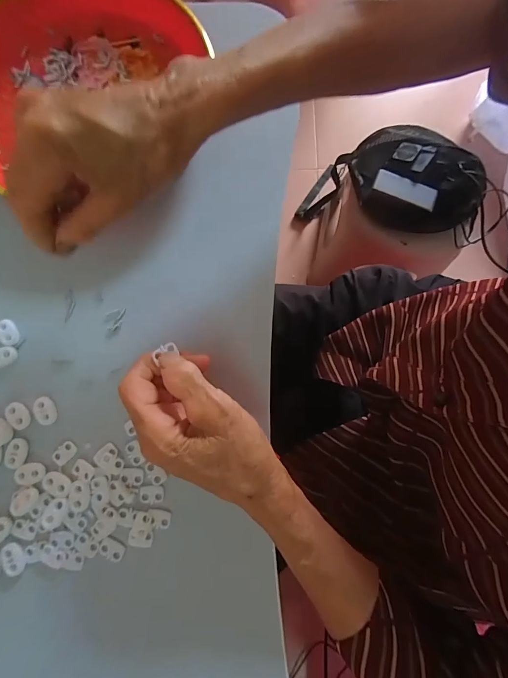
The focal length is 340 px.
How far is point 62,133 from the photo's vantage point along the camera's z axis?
0.163 meters

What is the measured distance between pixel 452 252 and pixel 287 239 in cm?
45.5

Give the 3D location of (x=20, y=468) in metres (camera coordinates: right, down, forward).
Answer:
(-0.177, 0.098, 0.255)

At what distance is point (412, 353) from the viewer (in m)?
0.320

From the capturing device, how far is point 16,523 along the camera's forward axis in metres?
0.251

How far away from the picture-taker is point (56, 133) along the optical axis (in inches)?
6.39

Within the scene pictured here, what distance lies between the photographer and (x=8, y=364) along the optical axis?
0.269 metres

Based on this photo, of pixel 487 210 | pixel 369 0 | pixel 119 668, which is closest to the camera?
pixel 369 0

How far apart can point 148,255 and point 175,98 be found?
0.129 m

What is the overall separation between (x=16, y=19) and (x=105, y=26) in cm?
7.3

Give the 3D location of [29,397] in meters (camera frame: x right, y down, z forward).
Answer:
(-0.178, 0.046, 0.267)

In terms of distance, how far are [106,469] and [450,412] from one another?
0.847 ft

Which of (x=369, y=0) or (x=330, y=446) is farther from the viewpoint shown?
(x=330, y=446)

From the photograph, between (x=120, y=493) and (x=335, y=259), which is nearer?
(x=120, y=493)

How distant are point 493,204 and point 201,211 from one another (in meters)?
0.732

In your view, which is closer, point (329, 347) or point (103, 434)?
point (103, 434)

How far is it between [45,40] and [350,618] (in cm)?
52.5

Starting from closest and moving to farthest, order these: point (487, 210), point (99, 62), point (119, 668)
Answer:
point (119, 668) → point (99, 62) → point (487, 210)

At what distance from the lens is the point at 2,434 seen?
10.13 inches

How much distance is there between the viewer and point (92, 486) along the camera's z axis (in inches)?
10.03

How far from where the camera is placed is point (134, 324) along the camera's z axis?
0.921 feet

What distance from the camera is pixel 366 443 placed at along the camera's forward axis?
36.4cm

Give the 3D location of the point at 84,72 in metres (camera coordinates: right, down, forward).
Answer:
(-0.153, -0.239, 0.303)
